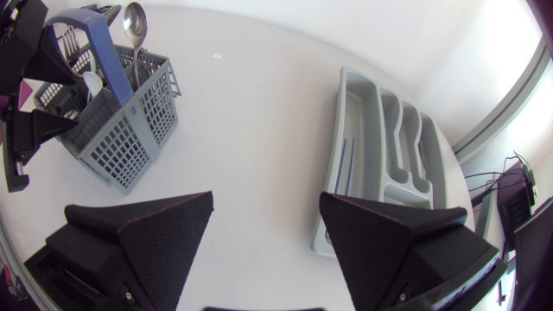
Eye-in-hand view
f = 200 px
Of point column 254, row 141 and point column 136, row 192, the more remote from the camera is point column 254, row 141.
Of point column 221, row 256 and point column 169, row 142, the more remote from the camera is point column 169, row 142.
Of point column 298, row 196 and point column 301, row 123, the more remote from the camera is point column 301, row 123.
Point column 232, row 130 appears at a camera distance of 300 mm.
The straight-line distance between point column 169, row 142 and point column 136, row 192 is 90 mm.
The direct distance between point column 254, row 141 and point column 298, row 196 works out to 105 mm.
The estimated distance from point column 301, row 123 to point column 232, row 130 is 118 mm.
